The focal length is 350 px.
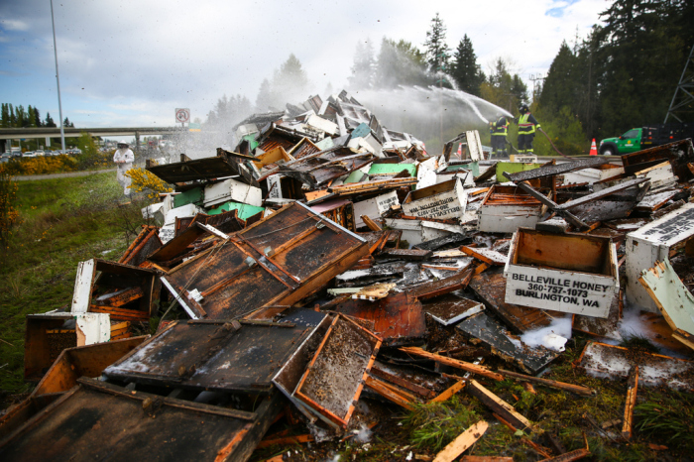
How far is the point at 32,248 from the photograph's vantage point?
7.81m

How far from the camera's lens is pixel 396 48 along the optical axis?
4000 centimetres

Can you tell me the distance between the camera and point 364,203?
5793 millimetres

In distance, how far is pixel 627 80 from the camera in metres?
21.8

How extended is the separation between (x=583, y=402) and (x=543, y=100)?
112ft

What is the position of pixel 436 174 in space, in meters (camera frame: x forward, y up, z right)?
(7.17, 1.16, 1.86)

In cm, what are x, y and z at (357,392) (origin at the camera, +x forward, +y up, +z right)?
(217, -101, 7)

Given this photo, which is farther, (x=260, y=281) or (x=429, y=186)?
(x=429, y=186)

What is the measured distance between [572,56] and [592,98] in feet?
21.8

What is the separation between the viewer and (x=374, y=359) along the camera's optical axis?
259cm

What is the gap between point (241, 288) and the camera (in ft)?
10.9

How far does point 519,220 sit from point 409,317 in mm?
2425

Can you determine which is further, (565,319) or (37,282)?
(37,282)

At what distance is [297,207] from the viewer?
4.30 meters

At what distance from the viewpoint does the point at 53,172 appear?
819 inches

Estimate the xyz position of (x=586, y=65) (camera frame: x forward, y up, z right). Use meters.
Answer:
(26.44, 12.59, 18.26)

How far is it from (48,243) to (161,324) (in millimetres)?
7274

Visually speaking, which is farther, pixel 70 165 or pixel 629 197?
pixel 70 165

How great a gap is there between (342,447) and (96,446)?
1333mm

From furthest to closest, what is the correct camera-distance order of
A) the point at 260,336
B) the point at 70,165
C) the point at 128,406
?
the point at 70,165, the point at 260,336, the point at 128,406

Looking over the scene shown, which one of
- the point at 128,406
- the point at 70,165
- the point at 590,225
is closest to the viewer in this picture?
the point at 128,406

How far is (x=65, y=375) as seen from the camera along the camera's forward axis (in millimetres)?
2695

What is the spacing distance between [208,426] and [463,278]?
8.59 ft
